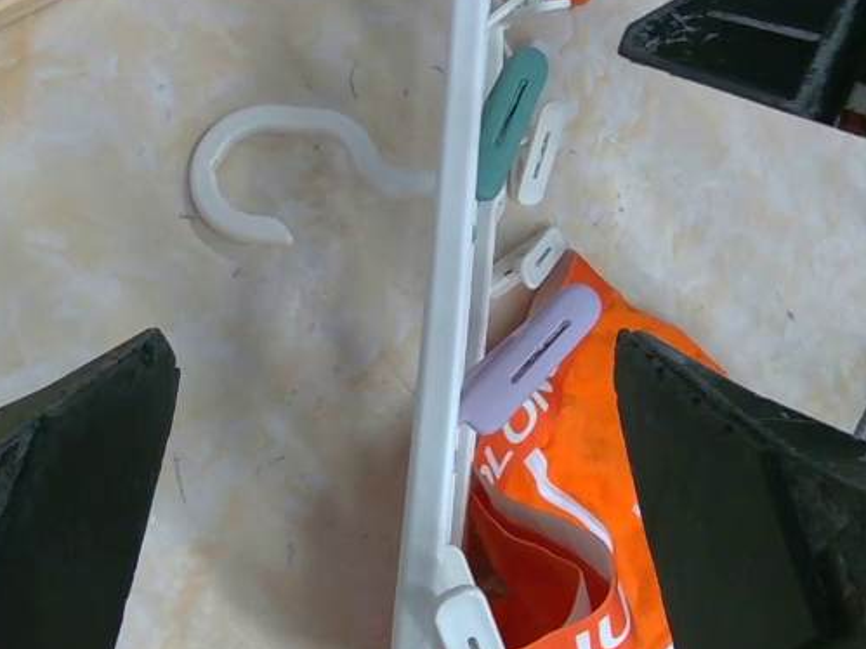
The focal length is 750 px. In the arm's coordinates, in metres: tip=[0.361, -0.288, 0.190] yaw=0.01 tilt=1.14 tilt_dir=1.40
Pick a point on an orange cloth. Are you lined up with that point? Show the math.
Orange cloth: at (557, 538)
Going straight down, the gripper lands at: (234, 394)
Gap right in the picture ≈ 0.096 m
Gap up in the picture ≈ -0.049 m
Picture right, in the arm's axes = (cos(yaw), sin(yaw)) = (cos(0.01), sin(0.01)) = (1.000, 0.010)
Picture up, in the arm's axes = (-sin(yaw), cos(yaw)) = (-0.010, 1.000)
Move = gap right * picture right + gap up * picture up = 0.096 * (1.000, 0.010) + (-0.049) * (-0.010, 1.000) = (0.096, -0.048) m
Target = tip + move = (0.361, -0.288) + (0.096, -0.048) = (0.457, -0.336) m
Distance to move = sqrt(0.096^2 + (-0.048)^2) = 0.107 m
Lined up (within 0.02 m)? 0.107 >= 0.02, so no
